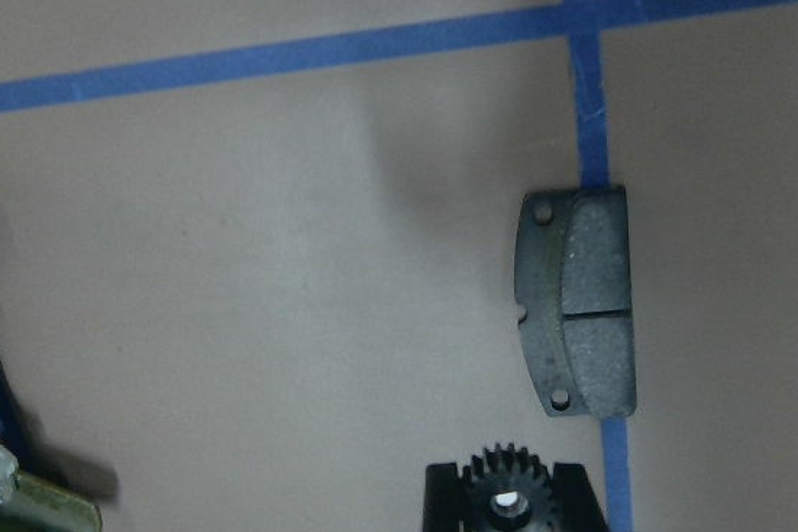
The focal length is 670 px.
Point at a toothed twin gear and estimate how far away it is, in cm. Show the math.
Location: (509, 486)
Endpoints: (470, 501), (552, 494)
Size in the image = √((552 - 470)² + (501 - 494)²) = 82 px
Physical size ≈ 1.9 cm
Distance = focal length × physical size / size in the image = 670 × 1.9 / 82 = 15.5 cm
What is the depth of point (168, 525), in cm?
26.1
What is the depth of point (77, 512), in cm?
25.5
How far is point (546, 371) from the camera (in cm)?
22.2
